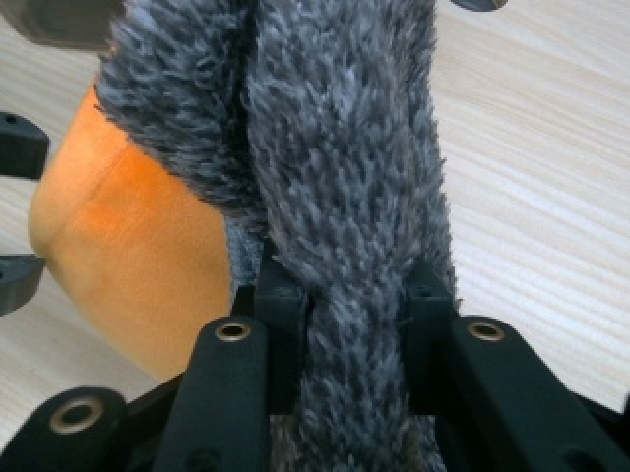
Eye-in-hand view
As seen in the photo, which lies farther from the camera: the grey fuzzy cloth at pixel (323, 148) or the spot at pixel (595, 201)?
The spot at pixel (595, 201).
